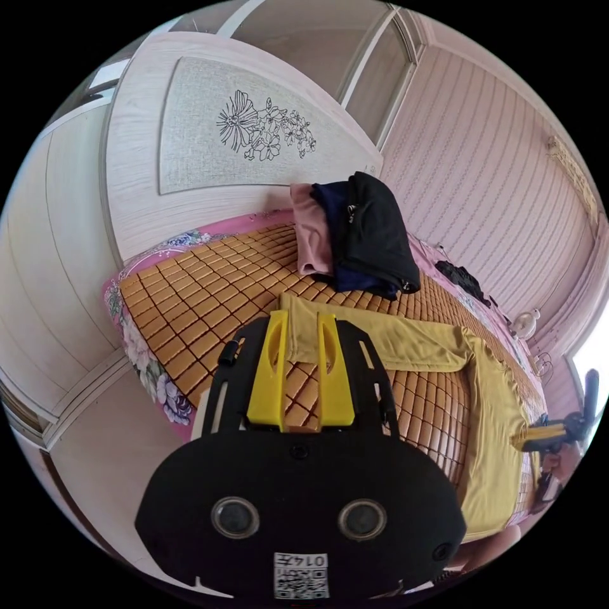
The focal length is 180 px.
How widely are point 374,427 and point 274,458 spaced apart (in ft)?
0.127

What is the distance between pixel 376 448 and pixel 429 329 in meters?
0.609

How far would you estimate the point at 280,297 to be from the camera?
411 millimetres

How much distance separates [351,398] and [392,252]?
0.557m

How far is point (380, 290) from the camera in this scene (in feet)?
1.844

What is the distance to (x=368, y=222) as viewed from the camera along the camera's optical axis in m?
0.495

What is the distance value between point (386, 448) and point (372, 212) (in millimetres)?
612

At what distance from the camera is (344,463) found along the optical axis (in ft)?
0.138

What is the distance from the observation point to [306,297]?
0.450 m

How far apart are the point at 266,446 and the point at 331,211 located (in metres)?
0.618

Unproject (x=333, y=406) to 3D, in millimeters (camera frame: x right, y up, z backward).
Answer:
(11, -39, -65)

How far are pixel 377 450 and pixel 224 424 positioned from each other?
0.056 m

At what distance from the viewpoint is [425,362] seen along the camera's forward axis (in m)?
0.402

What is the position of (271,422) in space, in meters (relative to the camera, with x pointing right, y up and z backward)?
(-0.013, -0.043, -0.060)

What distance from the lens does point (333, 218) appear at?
0.533m

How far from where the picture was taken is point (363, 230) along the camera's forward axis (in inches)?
19.31

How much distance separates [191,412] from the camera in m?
0.212

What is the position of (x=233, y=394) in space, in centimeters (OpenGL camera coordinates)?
(-3.1, -3.6, -6.7)
